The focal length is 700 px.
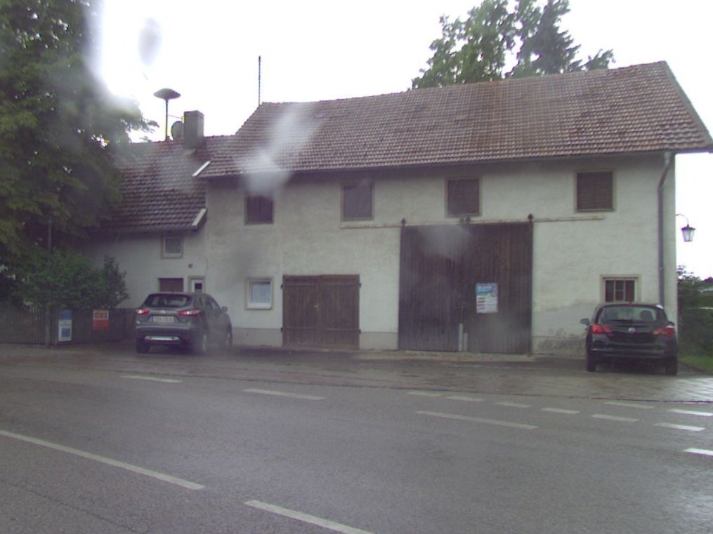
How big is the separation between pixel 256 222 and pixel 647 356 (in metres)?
11.8

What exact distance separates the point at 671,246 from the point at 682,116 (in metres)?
3.66

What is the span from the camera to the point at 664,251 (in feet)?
63.3

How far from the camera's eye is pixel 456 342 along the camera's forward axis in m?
20.3

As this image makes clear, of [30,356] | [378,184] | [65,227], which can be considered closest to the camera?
[30,356]

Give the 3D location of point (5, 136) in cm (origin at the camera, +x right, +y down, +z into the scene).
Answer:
(-848, -309, 1610)

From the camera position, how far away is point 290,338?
21.3m

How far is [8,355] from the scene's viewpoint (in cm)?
1684

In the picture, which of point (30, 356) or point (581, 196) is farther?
point (581, 196)

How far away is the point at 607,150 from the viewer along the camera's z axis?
19.2 metres

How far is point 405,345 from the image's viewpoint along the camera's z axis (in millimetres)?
20529

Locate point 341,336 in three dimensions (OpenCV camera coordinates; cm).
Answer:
(-50, 202, 2106)

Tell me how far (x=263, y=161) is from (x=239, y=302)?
14.3 feet

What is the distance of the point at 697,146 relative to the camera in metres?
18.6

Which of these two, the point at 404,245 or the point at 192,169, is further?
the point at 192,169

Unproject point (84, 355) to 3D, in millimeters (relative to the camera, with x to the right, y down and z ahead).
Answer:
(-6813, 2151, 16834)

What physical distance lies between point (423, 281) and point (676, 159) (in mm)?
7062

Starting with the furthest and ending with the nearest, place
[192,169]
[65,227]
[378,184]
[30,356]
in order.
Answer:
[192,169] → [378,184] → [65,227] → [30,356]

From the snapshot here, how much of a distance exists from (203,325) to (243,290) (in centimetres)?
498

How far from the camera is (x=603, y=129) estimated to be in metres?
20.4

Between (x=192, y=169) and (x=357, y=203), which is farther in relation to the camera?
(x=192, y=169)

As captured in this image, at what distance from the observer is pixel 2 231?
16.3 metres

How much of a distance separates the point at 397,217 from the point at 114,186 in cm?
879
